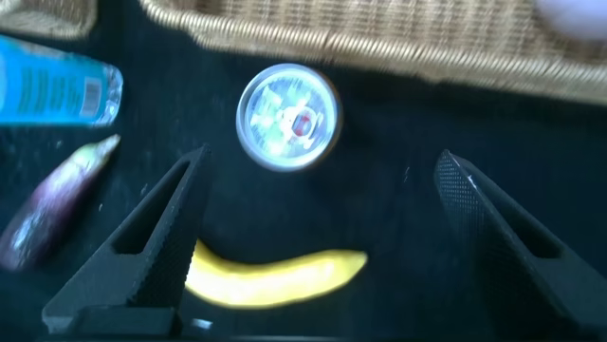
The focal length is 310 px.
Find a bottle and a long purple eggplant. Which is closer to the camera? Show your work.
Bottle: pixel (60, 86), depth ≈ 22.6 cm
Long purple eggplant: pixel (34, 229), depth ≈ 28.8 cm
Compare the depths: 22.6 < 28.8
Answer: bottle
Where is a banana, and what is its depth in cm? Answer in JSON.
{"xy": [232, 284], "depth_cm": 27.2}
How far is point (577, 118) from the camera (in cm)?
23.3
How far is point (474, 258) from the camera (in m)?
0.099
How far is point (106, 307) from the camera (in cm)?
6.4
